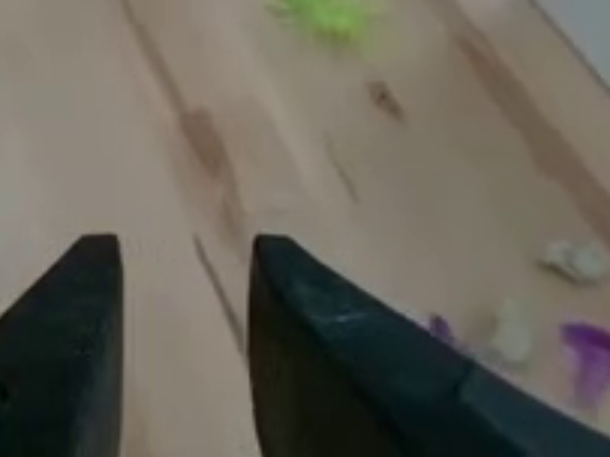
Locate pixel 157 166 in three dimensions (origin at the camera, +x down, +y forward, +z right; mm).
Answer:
(-21, 339, -52)

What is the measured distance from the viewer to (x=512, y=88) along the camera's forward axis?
0.365m

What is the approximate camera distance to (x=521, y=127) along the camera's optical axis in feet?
1.162

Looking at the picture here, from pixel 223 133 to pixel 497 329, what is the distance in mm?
111

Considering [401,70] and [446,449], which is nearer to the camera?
[446,449]

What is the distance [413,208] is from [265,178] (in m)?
0.049

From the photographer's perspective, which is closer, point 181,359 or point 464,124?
point 181,359

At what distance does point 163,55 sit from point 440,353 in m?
0.302

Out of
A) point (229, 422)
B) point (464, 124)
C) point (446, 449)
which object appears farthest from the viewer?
point (464, 124)

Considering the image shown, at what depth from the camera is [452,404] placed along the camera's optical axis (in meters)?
0.074

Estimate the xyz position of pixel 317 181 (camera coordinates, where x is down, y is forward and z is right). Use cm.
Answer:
(-1.6, 33.8, 0.3)

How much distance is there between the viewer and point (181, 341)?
0.303 metres

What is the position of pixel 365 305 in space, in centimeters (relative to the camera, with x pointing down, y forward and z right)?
(0.7, 9.1, 0.5)

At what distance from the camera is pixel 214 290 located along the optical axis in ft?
1.030

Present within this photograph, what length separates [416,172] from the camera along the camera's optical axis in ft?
1.121

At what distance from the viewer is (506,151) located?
0.348m

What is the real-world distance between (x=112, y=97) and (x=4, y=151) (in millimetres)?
45

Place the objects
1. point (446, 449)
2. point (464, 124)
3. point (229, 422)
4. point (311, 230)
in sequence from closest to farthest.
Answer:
point (446, 449) → point (229, 422) → point (311, 230) → point (464, 124)

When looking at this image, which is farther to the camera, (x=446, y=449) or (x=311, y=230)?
(x=311, y=230)

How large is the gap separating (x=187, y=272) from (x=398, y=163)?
82 millimetres

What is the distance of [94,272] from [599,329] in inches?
9.62

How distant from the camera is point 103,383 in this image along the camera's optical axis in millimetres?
76

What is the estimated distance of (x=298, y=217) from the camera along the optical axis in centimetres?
33.0
